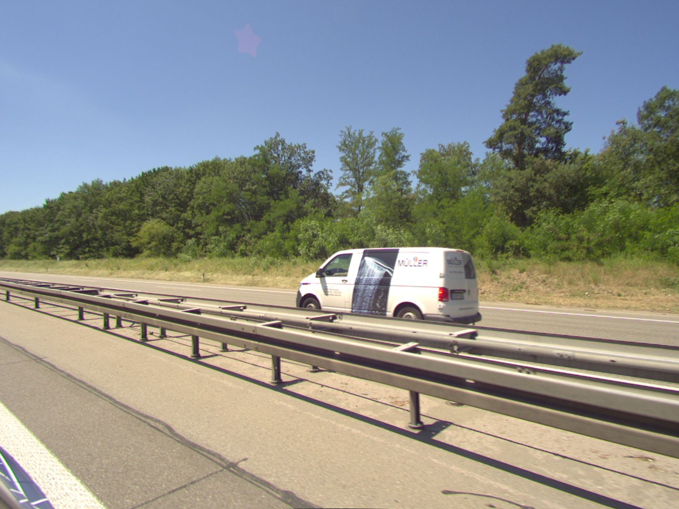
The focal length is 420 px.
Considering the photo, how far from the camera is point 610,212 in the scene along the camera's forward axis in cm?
2613

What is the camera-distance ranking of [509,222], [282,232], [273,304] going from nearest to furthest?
[273,304] < [509,222] < [282,232]

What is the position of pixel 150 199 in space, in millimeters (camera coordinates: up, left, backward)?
(10123, 35559, -79408)

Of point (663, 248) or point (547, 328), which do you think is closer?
point (547, 328)

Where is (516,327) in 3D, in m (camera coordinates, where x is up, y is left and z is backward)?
(-1.25, -3.13, -7.49)

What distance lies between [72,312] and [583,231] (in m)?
24.1

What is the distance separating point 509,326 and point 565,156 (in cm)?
3452

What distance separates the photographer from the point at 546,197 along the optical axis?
30080 millimetres

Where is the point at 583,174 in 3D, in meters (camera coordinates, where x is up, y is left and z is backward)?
(5.38, -16.93, -29.31)

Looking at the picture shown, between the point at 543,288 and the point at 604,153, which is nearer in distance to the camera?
the point at 543,288

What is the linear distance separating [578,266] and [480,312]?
1.84 metres

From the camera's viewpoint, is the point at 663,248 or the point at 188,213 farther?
the point at 188,213

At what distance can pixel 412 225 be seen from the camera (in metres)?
38.0

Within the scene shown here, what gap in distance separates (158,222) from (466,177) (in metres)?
57.8

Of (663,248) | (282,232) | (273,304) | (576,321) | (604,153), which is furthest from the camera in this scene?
(282,232)

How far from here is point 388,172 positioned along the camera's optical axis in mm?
44472

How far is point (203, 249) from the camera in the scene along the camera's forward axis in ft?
215

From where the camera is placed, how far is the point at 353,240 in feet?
115

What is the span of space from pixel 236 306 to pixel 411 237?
23.8 m

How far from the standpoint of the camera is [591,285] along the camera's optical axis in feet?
22.5

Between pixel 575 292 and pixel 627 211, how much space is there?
72.6 feet

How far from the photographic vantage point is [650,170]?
108 ft

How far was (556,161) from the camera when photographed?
3045 cm
